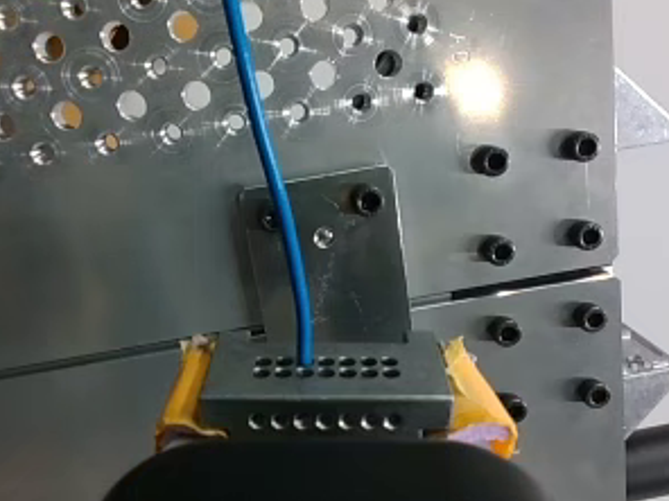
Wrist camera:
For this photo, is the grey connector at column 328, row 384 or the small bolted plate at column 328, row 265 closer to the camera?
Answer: grey connector
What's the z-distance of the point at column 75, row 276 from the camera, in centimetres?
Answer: 21.9
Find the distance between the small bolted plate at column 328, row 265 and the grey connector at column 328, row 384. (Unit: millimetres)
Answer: 115
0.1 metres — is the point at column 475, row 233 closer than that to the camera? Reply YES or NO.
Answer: NO.
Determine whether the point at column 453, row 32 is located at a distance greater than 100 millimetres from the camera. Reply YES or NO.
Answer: YES.
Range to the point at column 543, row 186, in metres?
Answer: 0.229
